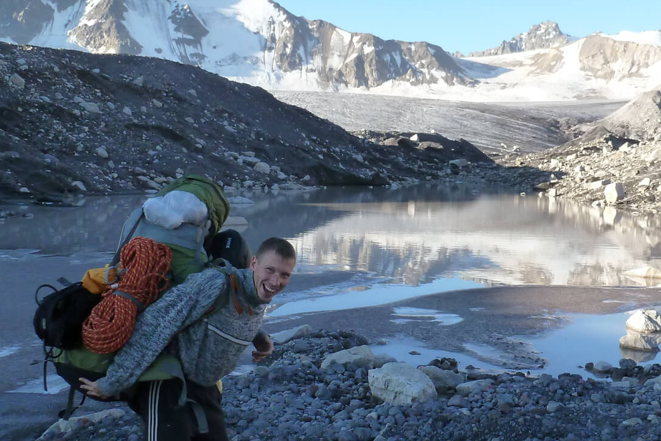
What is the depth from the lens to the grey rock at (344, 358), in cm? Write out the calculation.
Edges: (321, 362), (374, 356)
Actual size parallel to the image plane ≈ 36.7 cm
Size in pixels = √((374 - 321)² + (362 - 356)²) = 53 px
Focal length ≈ 810 px
Distance from the camera = focal length · actual size / size in pixels = 810 · 36.7 / 53 = 560.9 cm
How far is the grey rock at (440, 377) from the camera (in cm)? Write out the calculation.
Edges: (417, 367), (464, 379)
Actual size parallel to the image plane ≈ 31.6 cm
Size in pixels = √((464 - 417)² + (379 - 367)²) = 49 px
Distance from the camera = focal length · actual size / size in pixels = 810 · 31.6 / 49 = 522.4 cm
